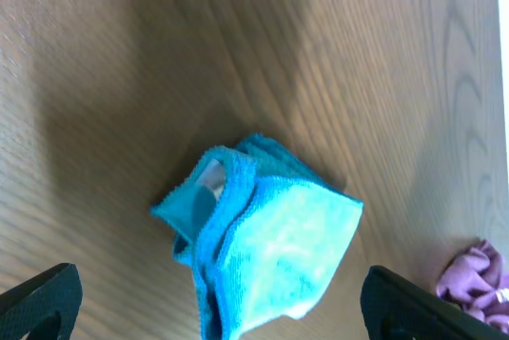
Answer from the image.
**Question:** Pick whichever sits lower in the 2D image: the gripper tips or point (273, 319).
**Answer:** point (273, 319)

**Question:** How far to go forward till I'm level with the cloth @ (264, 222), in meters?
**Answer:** 0.082 meters

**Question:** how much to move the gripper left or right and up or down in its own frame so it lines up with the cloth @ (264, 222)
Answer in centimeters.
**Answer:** 2.8 centimeters to the right / 3.6 centimeters down

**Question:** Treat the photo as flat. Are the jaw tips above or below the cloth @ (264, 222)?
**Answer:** below

